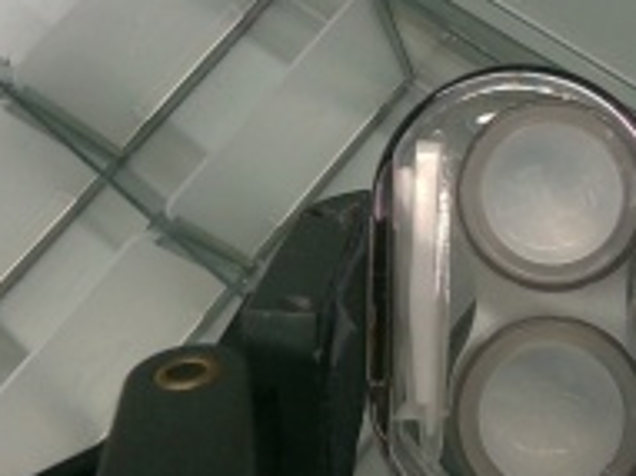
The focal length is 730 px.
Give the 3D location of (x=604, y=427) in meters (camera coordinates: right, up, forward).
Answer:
(0.031, -0.021, 0.076)

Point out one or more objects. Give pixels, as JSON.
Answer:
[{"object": "clear oval case", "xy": [517, 297]}]

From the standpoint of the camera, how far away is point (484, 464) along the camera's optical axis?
0.078 metres

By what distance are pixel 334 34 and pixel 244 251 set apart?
53mm

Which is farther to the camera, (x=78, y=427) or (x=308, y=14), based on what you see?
(x=308, y=14)

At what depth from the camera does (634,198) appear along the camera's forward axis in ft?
0.253

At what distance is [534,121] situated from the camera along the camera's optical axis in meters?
0.079

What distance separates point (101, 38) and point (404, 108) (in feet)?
0.233

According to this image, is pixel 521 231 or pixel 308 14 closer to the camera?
pixel 521 231

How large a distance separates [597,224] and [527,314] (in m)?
0.013

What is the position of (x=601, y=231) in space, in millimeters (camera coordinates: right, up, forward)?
(32, 1, 78)

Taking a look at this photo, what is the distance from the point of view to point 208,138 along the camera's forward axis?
0.196m

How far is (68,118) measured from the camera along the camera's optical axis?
7.00 inches

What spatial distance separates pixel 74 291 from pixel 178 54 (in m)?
0.064

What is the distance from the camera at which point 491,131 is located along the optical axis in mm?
80

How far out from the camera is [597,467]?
7.6cm

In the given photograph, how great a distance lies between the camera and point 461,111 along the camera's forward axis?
8.7 cm

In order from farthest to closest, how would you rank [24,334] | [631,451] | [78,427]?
1. [24,334]
2. [78,427]
3. [631,451]
